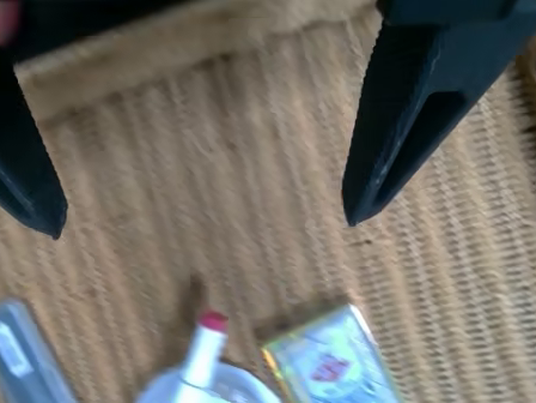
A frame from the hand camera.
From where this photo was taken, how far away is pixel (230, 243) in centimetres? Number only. 24.6
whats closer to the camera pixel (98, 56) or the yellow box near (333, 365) pixel (98, 56)
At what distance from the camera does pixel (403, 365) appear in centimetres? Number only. 25.0
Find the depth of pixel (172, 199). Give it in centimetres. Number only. 24.3
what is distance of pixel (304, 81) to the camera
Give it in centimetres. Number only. 23.8
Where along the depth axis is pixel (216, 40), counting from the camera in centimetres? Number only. 21.4
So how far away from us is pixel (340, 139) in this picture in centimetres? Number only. 24.0
